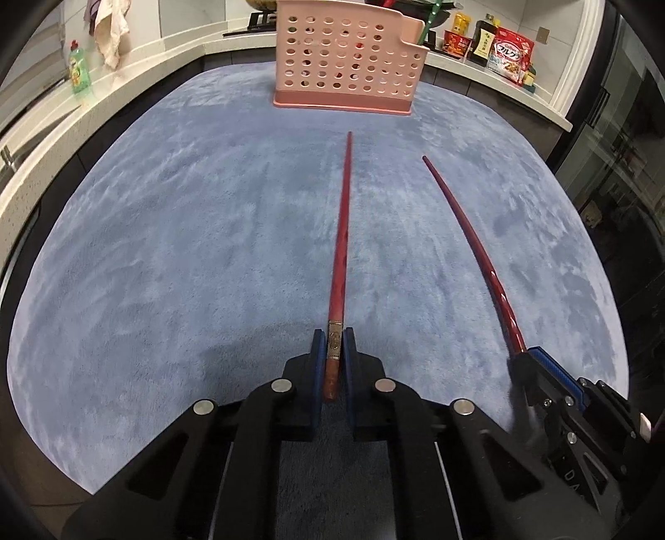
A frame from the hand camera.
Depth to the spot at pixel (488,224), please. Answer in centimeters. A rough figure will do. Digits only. 19
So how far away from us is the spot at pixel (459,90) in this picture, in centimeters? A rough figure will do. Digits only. 58
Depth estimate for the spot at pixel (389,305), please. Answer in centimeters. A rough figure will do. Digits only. 14
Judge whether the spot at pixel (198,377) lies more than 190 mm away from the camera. No.
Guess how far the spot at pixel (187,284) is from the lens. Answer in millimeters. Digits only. 134
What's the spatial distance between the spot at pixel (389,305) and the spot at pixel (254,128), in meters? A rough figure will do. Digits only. 0.22
